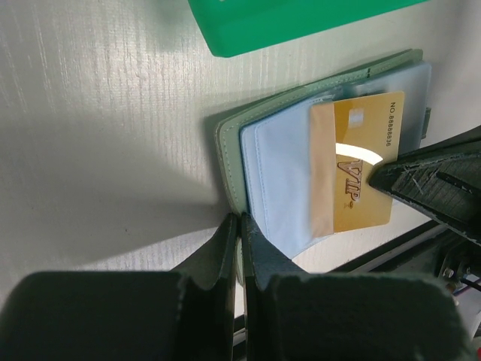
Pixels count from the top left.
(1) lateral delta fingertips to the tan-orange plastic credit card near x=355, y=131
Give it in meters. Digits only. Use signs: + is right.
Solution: +0.062
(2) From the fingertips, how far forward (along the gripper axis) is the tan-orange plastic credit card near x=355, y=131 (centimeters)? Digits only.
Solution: 4.0
